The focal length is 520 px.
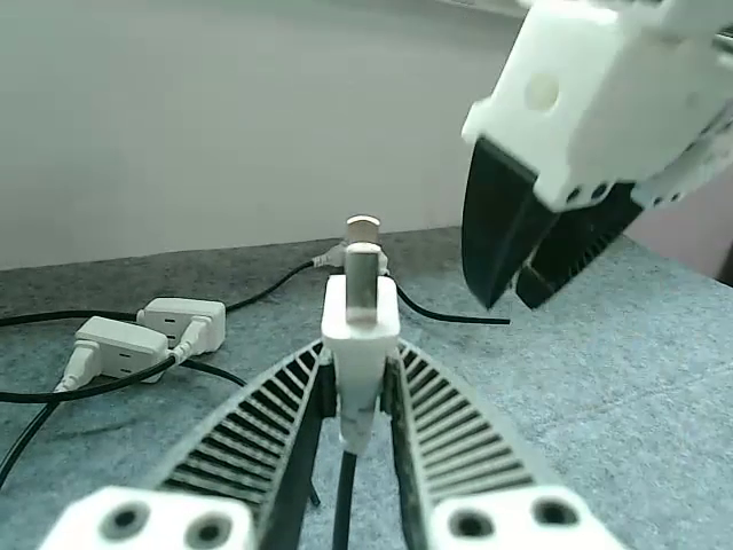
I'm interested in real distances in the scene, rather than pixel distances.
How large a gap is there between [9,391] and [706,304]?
0.652m

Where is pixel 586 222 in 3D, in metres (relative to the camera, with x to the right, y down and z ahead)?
(0.073, -0.017, 0.173)

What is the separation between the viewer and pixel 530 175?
0.135m

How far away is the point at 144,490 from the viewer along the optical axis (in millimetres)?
77

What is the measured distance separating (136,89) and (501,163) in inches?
13.59

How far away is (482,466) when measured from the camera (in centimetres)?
8.3

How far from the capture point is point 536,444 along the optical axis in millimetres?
331

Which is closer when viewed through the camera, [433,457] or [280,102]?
[433,457]

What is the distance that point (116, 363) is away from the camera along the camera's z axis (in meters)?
0.308

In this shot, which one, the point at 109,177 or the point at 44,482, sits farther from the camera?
the point at 109,177

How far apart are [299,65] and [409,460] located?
1.364 feet

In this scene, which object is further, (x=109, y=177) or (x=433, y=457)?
(x=109, y=177)

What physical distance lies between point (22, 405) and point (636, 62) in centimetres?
33.2

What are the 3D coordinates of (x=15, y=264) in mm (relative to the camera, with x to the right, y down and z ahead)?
(-276, -9, 406)

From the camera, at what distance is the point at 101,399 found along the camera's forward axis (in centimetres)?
30.5

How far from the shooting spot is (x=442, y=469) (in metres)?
0.083

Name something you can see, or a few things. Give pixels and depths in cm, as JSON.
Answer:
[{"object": "white plug", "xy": [357, 303], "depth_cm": 10.8}]

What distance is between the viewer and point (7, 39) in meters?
0.339
